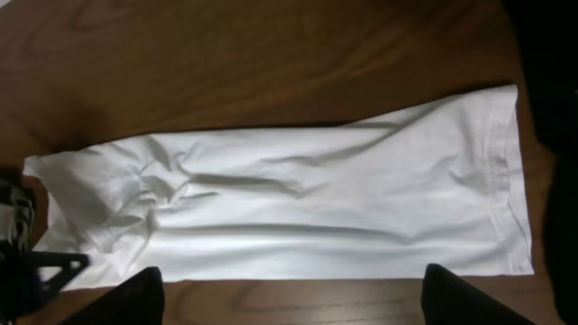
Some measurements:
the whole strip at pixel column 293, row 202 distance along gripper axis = 0.271 meters
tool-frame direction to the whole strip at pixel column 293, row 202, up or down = down
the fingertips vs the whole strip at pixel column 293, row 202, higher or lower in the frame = lower
